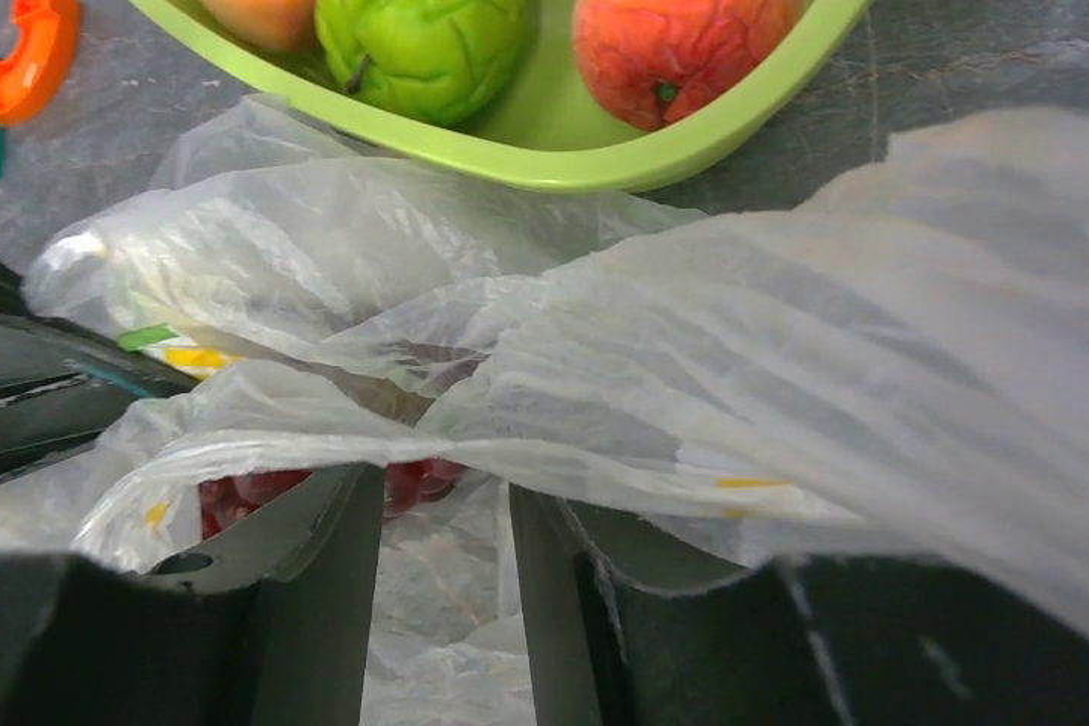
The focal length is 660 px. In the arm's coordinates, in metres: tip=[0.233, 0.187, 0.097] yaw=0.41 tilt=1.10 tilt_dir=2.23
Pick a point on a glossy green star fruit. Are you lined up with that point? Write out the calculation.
Glossy green star fruit: pixel (421, 53)
Where the gripper would land, going straight down: (447, 440)
Error right in the picture ≈ -0.021 m
Error up in the picture ≈ 0.117 m
Picture right, in the arm's axes = (cos(yaw), sin(yaw)) = (cos(0.41), sin(0.41)) = (0.917, 0.399)
Picture up, in the arm's axes = (-sin(yaw), cos(yaw)) = (-0.399, 0.917)
Move = error right · picture right + error up · picture up = -0.021 · (0.917, 0.399) + 0.117 · (-0.399, 0.917) = (-0.066, 0.099) m
Target = tip + move = (0.233, 0.187) + (-0.066, 0.099) = (0.167, 0.286) m
Length of the move = √((-0.066)² + 0.099²) = 0.119 m
Lined up (within 0.02 m)? 0.119 ≥ 0.02, so no
